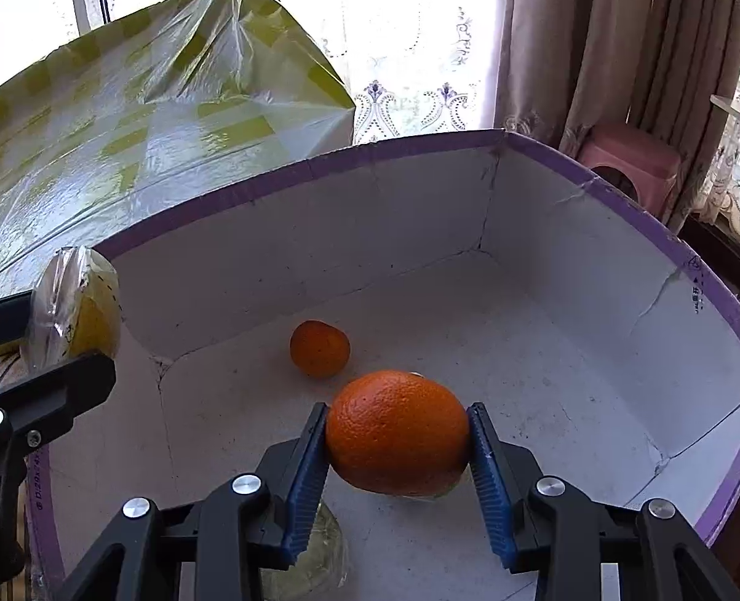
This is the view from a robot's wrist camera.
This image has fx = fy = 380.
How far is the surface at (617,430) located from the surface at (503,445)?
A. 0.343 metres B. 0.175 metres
B. 0.175 metres
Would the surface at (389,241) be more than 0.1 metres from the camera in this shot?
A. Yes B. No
A. Yes
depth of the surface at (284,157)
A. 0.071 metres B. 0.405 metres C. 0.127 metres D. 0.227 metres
D. 0.227 metres
